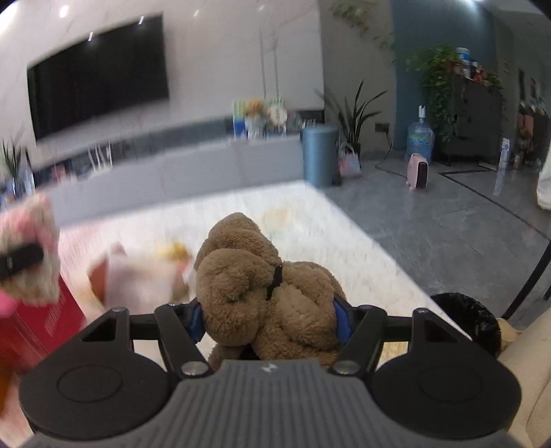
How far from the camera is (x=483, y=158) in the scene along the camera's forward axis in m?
2.155

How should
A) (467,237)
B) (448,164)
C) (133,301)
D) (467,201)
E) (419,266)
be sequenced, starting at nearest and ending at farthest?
(133,301) → (419,266) → (467,237) → (467,201) → (448,164)

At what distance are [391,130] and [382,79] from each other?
0.495 meters

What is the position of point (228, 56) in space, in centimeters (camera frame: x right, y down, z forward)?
(-30.7, -122.3, 148.3)

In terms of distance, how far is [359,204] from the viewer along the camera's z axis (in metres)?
1.400

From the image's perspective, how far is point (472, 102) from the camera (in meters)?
1.762

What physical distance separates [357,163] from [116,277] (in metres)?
1.743

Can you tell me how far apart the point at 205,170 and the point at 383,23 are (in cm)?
199.1

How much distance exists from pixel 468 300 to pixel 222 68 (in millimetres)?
1860

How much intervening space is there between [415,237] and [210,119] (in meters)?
1.511

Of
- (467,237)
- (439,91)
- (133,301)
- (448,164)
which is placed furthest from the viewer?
(448,164)

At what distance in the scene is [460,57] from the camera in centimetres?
159.5

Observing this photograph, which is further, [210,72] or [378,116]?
[378,116]

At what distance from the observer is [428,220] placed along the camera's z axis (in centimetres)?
121.6

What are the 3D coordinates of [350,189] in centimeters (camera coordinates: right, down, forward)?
(50.1, -27.4, 159.3)

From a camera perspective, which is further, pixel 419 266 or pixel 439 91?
pixel 439 91

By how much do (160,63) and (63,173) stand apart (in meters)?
1.152

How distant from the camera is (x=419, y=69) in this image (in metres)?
1.704

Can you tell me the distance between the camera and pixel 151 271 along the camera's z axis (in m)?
0.258

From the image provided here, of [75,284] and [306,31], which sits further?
[306,31]

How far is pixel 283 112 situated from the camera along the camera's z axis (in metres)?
1.721

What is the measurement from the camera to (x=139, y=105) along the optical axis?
55.46 inches

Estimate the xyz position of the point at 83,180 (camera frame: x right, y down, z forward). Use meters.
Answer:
(-1.297, -0.355, 1.407)
